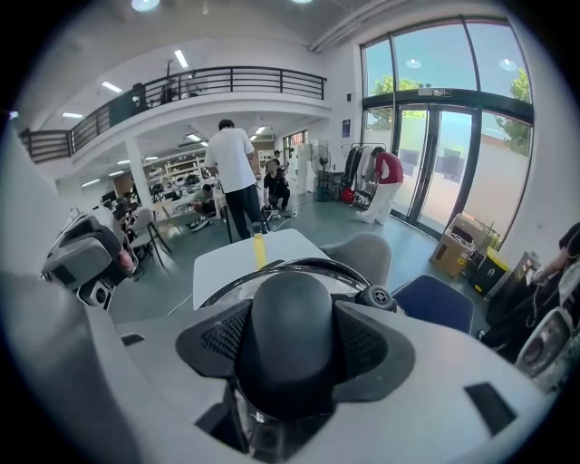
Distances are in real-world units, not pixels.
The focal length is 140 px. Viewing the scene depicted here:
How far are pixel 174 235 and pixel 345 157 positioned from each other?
5532 mm

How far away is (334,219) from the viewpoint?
10.592ft

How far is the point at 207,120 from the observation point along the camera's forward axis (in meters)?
3.488

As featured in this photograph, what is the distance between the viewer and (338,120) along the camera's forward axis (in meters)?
3.741

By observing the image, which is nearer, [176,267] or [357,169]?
[176,267]

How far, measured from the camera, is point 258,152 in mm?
6750

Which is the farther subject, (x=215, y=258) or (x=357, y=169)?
(x=357, y=169)

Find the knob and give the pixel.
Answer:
(287, 331)

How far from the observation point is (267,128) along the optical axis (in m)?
5.815

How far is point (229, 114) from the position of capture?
3435 millimetres

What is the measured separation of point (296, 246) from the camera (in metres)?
0.859

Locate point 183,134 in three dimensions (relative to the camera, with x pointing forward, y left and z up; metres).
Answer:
(4.418, 4.999, 4.651)

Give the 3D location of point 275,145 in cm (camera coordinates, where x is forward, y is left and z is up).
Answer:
(715.2, 100.0, 531.8)

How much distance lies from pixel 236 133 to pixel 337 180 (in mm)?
3854

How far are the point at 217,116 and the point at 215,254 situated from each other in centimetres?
527.4

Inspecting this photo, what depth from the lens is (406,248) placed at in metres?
2.190

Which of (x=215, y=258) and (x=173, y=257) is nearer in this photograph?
(x=215, y=258)

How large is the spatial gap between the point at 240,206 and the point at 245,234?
479 mm
